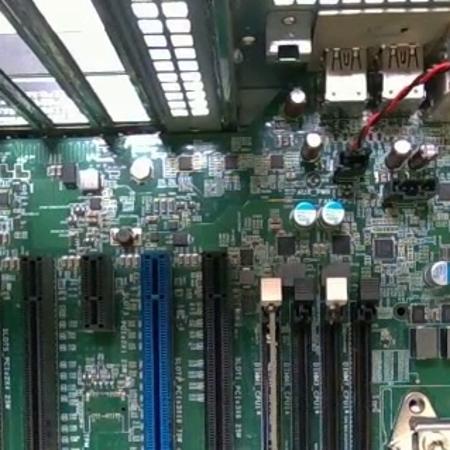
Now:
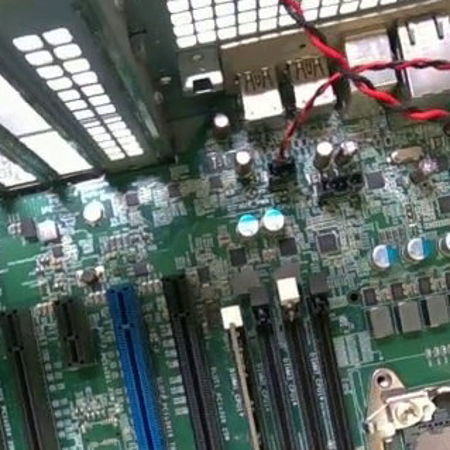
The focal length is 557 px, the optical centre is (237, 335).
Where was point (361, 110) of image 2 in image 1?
[448, 114]
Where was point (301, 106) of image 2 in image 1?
[389, 96]
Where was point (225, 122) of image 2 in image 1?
[301, 98]
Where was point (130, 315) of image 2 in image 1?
[161, 285]
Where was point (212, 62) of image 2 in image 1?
[304, 29]
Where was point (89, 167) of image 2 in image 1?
[147, 119]
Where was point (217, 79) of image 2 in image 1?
[306, 49]
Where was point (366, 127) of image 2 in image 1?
[447, 133]
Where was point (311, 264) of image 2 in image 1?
[362, 267]
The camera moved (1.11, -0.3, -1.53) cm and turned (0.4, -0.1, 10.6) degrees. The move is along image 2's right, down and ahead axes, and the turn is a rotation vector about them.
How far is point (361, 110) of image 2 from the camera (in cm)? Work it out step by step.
Same point in image 1: (448, 114)
Lens distortion: small
Without the rotation = (448, 114) rotated by (-0.4, 0.1, -10.6) degrees = (405, 83)
Parallax in x = 405 - 361 = 44 px
Pixels from centre = 405 - 237 = 168 px
Depth = (focal length · move right - pixels from centre · move ahead) / parallax = (557 · 1.11 - 168 · (-1.53)) / 44 = (618.27 - (-257.04)) / 44 = 875.31 / 44 = 19.9 cm
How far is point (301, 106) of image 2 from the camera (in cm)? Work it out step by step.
Same point in image 1: (389, 96)
Lens distortion: small
Without the rotation = (389, 96) rotated by (-0.4, 0.1, -10.6) degrees = (343, 77)
Parallax in x = 343 - 301 = 42 px
Pixels from centre = 343 - 237 = 106 px
Depth = (focal length · move right - pixels from centre · move ahead) / parallax = (557 · 1.11 - 106 · (-1.53)) / 42 = (618.27 - (-162.18)) / 42 = 780.45 / 42 = 18.6 cm
